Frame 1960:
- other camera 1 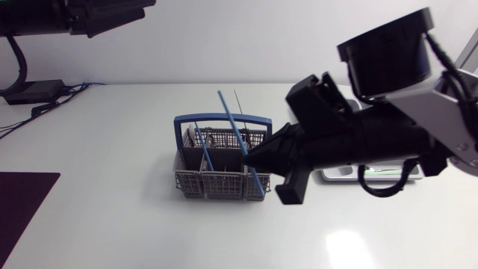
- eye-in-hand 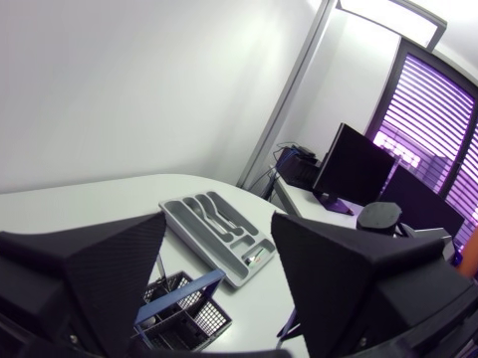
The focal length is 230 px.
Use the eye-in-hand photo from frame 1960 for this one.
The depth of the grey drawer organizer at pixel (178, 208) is seventy-five centimetres.
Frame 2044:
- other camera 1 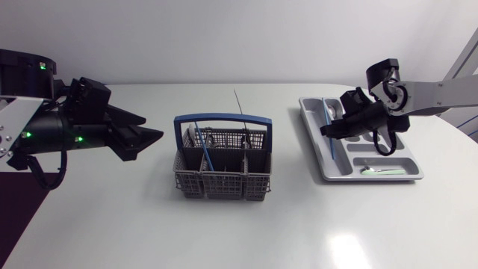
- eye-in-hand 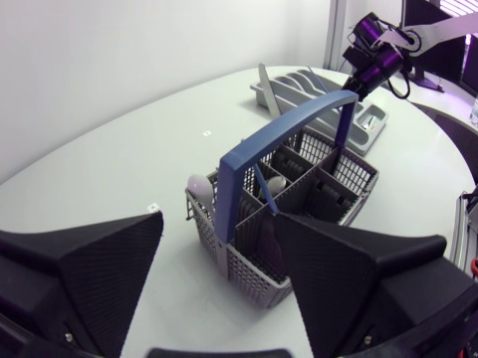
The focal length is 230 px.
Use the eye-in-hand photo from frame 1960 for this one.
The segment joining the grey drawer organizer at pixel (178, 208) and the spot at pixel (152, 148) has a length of twenty-nine centimetres.
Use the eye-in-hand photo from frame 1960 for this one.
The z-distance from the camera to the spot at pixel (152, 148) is eighty-six centimetres.
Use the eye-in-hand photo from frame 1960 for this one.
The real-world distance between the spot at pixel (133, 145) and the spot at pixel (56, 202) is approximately thirty-seven centimetres.
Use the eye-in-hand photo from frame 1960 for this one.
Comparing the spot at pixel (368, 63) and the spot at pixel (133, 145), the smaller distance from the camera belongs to the spot at pixel (133, 145).
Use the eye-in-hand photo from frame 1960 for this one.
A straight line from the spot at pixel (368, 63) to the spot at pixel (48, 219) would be two hundred sixty-five centimetres long.
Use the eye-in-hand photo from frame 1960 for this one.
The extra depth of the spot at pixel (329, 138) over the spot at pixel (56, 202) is one hundred sixty-five centimetres.
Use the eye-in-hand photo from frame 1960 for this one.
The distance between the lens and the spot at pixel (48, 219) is forty-five centimetres.
